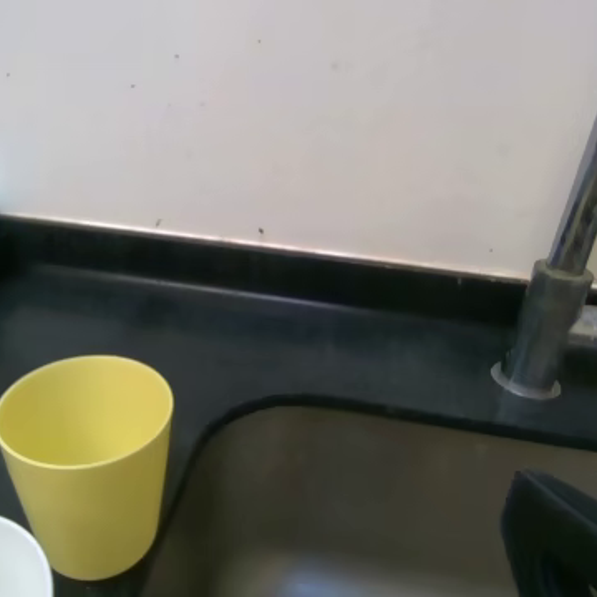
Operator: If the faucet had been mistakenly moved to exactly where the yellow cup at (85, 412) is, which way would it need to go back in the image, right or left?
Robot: right
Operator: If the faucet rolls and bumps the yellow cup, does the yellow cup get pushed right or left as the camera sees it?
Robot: left
